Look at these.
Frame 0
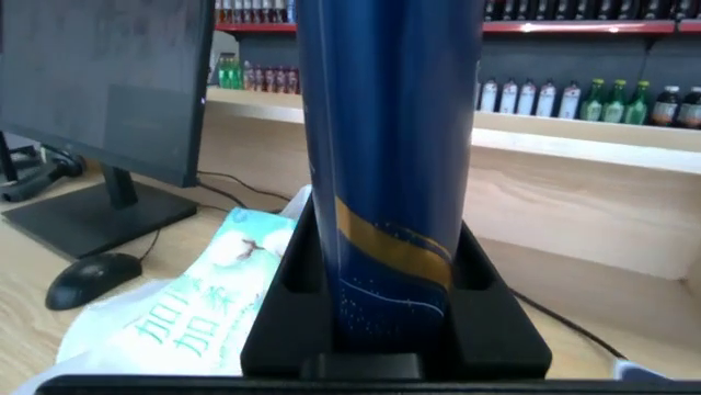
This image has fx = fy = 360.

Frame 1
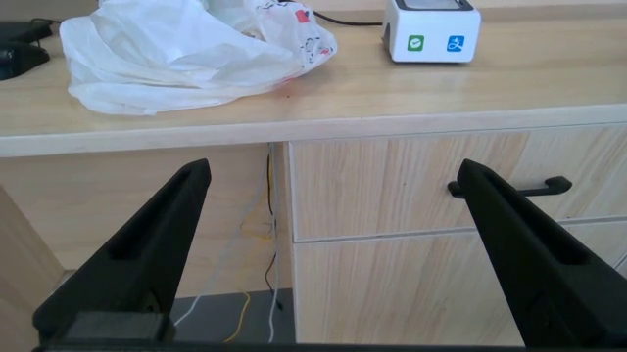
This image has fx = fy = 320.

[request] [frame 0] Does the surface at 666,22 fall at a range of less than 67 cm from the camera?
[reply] no
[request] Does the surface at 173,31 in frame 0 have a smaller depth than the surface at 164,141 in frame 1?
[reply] no
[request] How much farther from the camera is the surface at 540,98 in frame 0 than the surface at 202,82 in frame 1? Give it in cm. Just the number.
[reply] 142.4
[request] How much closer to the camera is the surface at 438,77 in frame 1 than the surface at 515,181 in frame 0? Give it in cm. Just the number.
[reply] 12.1
